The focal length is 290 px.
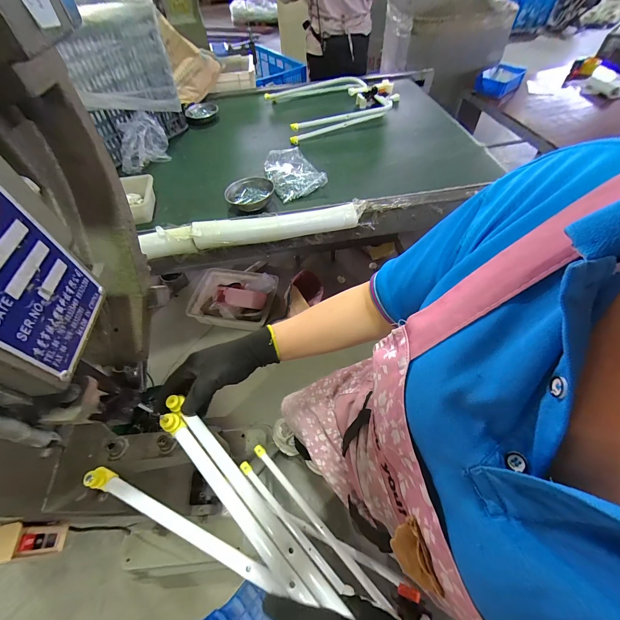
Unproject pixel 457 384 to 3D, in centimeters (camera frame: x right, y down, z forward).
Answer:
(9.9, 5.0, 19.4)

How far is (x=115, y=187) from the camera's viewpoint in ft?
0.730

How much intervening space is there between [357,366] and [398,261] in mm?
360

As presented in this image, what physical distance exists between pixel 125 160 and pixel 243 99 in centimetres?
90.1

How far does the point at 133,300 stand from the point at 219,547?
0.288 metres

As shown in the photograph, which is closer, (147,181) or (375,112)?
(147,181)

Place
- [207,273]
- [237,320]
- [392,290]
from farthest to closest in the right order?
[207,273] → [237,320] → [392,290]

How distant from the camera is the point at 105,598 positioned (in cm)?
102.0

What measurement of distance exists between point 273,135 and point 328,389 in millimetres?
1192

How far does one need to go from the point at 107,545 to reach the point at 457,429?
1.485 metres

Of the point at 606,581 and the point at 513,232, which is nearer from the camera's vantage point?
the point at 606,581

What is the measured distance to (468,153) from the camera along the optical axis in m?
1.088

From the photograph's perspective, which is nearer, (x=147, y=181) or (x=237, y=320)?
(x=147, y=181)

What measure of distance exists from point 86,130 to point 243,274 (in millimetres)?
1696

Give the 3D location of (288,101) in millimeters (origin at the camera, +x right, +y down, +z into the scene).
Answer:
(-114, -1108, 1523)

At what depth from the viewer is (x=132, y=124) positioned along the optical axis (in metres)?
1.025

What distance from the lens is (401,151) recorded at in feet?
3.725

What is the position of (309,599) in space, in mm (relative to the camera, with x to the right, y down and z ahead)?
(-1, 277, 275)

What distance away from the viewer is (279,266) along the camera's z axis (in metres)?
2.000

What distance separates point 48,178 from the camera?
0.199 m

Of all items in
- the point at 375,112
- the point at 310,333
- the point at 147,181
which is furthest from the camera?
the point at 375,112

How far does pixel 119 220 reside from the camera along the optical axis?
227mm

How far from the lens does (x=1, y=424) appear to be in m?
0.165
